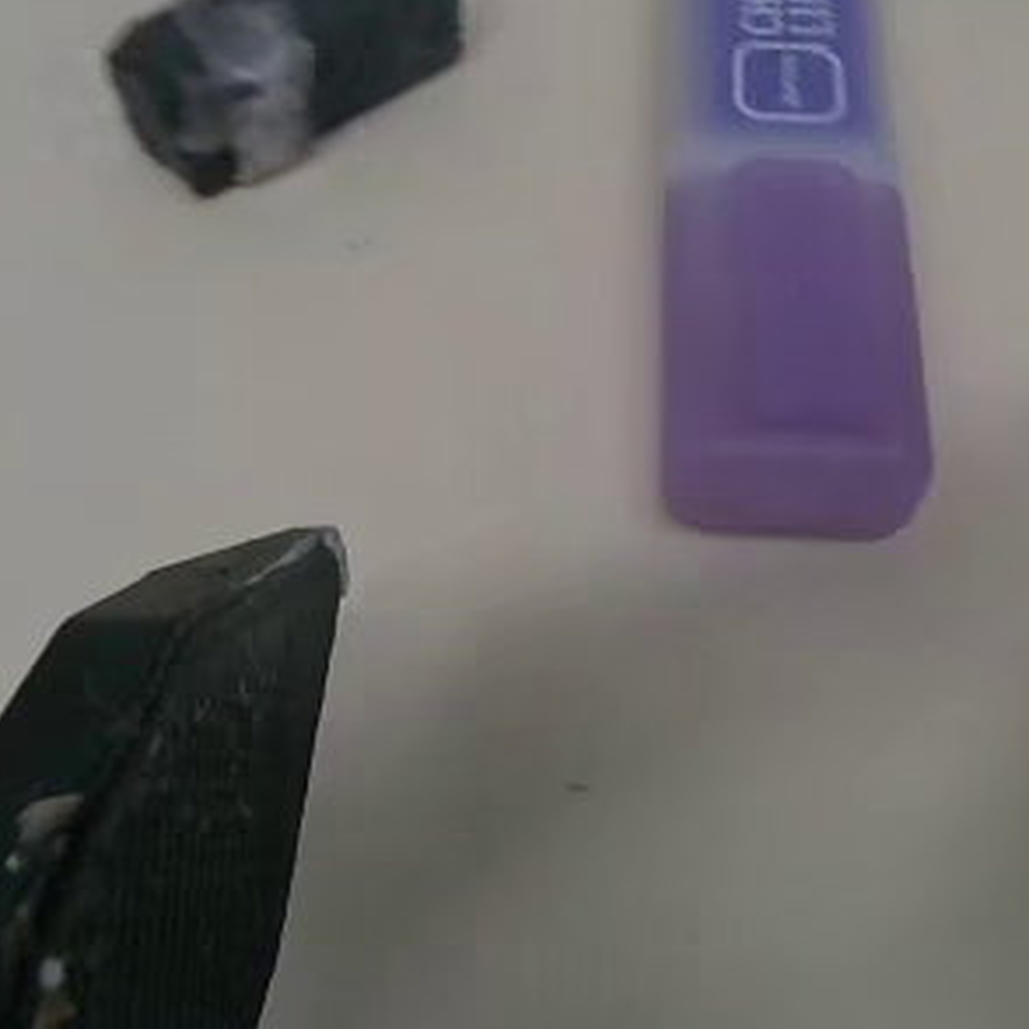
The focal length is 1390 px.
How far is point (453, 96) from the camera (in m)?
0.17
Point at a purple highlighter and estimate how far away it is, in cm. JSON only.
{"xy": [789, 299], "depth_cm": 13.6}
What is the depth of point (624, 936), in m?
0.12
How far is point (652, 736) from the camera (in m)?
0.13
